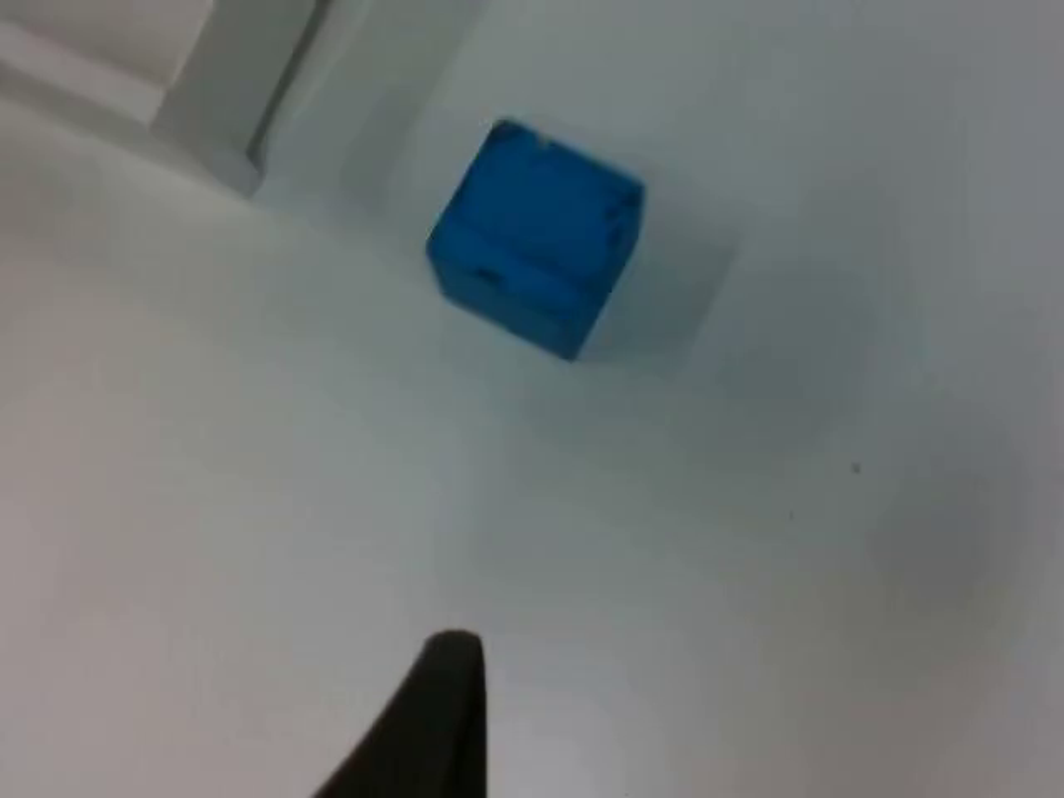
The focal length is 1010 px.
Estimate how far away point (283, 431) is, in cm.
34.0
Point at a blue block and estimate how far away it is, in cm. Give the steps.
Pixel: (534, 240)
Edge pixels: (492, 320), (578, 153)
Apparent size = √((578 - 492)² + (320 - 153)²) = 188 px
Actual size ≈ 6.0 cm
Distance from the camera = focal length · actual size / apparent size = 1010 · 6.0 / 188 = 32.2 cm
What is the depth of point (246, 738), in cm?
32.0
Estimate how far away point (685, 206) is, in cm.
35.6
